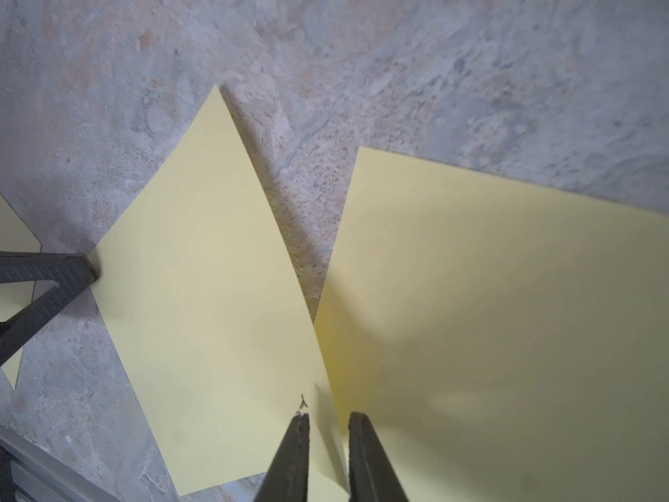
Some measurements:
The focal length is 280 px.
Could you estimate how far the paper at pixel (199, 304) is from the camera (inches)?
about 5.3 inches

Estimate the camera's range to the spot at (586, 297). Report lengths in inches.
about 3.1 inches

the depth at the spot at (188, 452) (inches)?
about 5.9 inches

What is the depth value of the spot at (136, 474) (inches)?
about 6.8 inches

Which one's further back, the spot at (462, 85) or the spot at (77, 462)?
the spot at (77, 462)

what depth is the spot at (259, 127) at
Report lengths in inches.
about 4.6 inches

